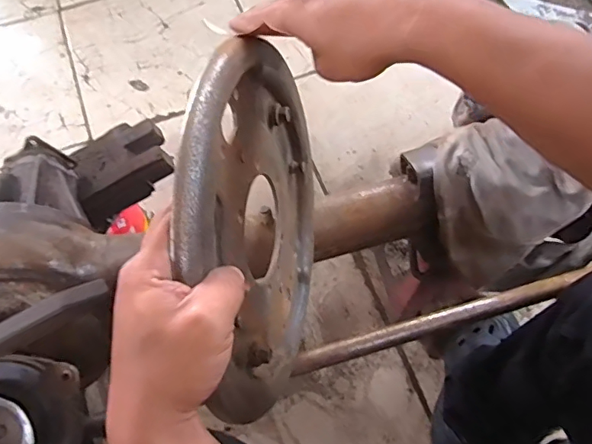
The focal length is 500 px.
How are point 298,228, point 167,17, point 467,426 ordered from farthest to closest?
point 167,17 → point 467,426 → point 298,228

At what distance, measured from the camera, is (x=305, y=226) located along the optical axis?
1.811ft

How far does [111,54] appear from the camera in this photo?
1111 mm

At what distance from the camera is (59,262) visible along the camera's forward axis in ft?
1.67

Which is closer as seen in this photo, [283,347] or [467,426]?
[283,347]

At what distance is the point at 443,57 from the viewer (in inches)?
12.21

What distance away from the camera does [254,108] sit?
410mm

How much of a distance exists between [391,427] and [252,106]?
0.58m

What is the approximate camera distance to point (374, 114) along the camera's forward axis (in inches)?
40.67

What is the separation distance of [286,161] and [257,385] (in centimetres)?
21.8

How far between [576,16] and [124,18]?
1.01m

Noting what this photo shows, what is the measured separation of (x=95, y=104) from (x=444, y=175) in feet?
2.59

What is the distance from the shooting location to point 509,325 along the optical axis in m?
0.79

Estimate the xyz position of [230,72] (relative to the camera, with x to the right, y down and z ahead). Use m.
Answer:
(-0.043, -0.098, 0.329)

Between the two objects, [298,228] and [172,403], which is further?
[298,228]

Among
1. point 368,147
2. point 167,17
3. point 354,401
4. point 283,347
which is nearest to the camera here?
point 283,347

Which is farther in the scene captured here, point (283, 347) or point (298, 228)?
point (298, 228)

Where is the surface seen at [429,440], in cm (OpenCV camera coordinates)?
(20.3, 33.3, 76.7)

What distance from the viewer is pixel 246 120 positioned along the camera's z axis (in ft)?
1.29

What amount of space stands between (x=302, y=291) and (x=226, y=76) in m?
0.28

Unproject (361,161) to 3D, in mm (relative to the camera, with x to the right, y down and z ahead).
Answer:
(131, -121, 1002)

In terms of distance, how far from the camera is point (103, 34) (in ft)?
3.71

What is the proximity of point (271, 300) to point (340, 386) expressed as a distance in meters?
0.41
